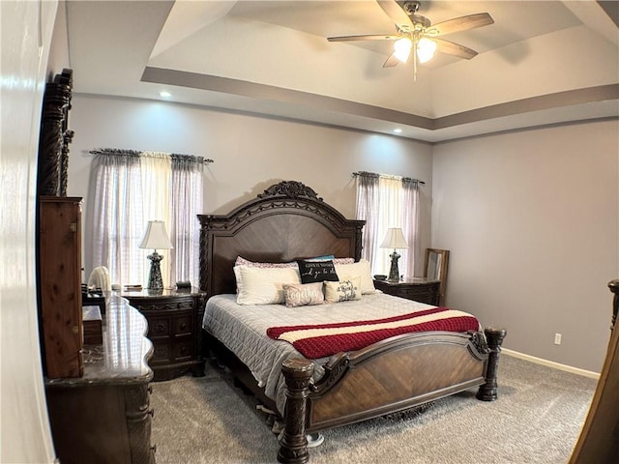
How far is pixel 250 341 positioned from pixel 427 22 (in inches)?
108

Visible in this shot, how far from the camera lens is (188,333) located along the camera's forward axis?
4.10 metres

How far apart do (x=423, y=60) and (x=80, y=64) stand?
270cm

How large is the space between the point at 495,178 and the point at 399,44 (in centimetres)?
273

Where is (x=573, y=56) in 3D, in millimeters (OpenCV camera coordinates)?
(2436, -1623, 4016)

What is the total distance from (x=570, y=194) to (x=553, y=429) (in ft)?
8.46

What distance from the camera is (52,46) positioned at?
6.77 ft

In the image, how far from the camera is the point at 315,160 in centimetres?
529

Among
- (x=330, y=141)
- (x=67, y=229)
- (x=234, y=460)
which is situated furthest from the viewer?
(x=330, y=141)

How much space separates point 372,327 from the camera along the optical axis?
3311mm

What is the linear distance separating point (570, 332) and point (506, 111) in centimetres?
245

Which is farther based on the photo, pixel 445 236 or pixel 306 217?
pixel 445 236

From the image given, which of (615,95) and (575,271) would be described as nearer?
(615,95)

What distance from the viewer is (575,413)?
3.52m

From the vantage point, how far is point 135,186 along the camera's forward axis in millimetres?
4309

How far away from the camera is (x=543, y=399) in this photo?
149 inches

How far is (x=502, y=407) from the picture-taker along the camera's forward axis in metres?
3.56

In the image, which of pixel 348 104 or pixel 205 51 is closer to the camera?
pixel 205 51

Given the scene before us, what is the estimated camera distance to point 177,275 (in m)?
4.52

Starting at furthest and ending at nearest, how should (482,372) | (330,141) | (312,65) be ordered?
(330,141), (312,65), (482,372)

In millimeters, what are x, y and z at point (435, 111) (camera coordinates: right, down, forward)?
(1580, -1507, 5438)

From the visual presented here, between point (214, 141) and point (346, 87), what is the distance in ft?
5.14

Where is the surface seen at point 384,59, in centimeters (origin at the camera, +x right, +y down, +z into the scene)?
(83, -191, 481)
